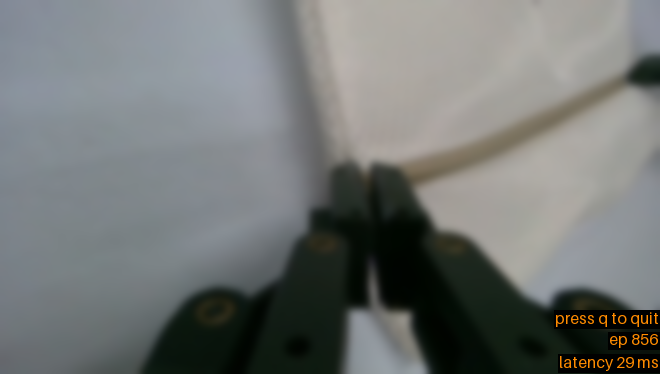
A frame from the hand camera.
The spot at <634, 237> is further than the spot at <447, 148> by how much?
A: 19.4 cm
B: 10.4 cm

B: 10.4 cm

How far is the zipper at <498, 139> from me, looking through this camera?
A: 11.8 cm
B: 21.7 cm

B: 21.7 cm

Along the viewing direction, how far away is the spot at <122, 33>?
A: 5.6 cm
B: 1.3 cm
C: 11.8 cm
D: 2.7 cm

C: 11.8 cm

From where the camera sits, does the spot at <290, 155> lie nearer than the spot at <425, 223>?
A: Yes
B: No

B: No

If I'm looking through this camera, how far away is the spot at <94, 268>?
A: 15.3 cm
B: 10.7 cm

B: 10.7 cm

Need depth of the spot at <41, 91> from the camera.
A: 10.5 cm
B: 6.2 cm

A: 10.5 cm

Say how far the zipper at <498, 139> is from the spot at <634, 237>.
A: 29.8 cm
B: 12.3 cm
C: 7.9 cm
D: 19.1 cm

D: 19.1 cm

